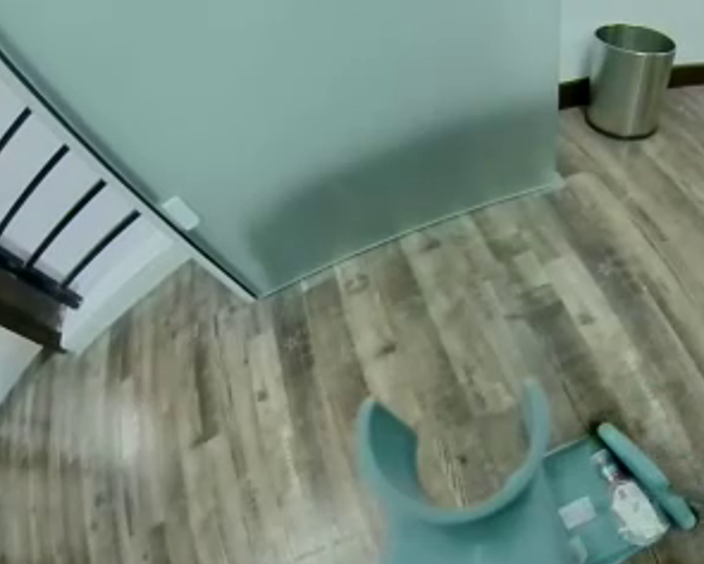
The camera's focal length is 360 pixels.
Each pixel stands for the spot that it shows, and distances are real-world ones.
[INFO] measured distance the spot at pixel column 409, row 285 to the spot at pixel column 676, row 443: 71 centimetres
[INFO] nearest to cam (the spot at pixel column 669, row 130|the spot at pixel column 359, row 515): the spot at pixel column 359, row 515
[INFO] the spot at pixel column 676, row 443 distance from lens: 43 centimetres
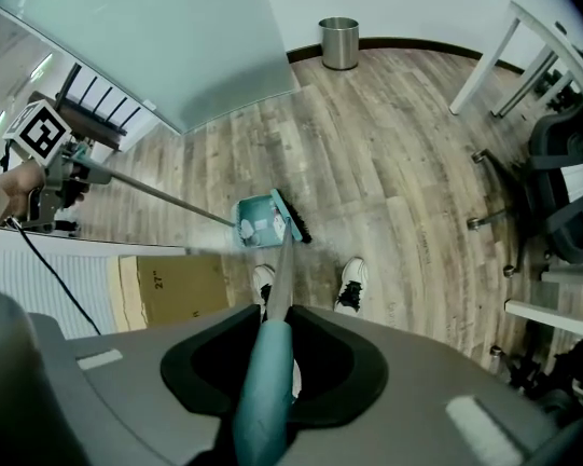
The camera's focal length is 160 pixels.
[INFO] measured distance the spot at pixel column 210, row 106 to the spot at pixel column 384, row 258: 127 centimetres
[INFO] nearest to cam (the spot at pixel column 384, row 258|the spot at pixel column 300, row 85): the spot at pixel column 384, row 258
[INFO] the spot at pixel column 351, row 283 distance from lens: 59 centimetres
